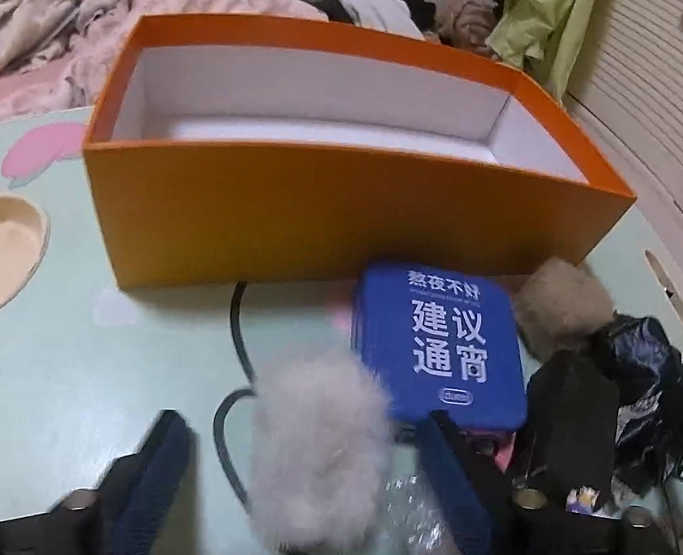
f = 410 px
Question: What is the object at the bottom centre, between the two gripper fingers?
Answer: A fluffy whitish pompom

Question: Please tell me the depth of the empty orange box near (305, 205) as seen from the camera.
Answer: 133 mm

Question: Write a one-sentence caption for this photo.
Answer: A robot gripper reaches over a cluttered table where small items lie in front of an open box.

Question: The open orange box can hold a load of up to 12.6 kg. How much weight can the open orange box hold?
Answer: The open orange box can hold up to 12.6 kg.

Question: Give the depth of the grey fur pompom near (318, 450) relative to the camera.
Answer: 91 mm

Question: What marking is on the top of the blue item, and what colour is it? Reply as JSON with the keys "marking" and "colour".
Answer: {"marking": "Chinese writing", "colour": "white"}

